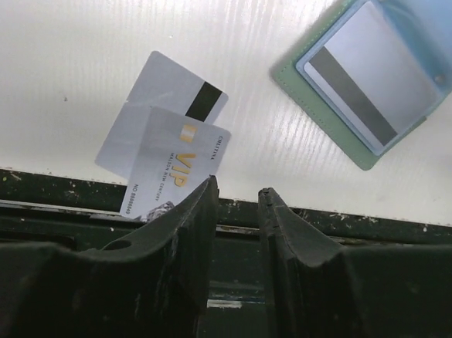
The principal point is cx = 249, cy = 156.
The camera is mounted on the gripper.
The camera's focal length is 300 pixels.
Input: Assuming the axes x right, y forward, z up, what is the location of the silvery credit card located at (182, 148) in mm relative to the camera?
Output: (-44, 201, 5)
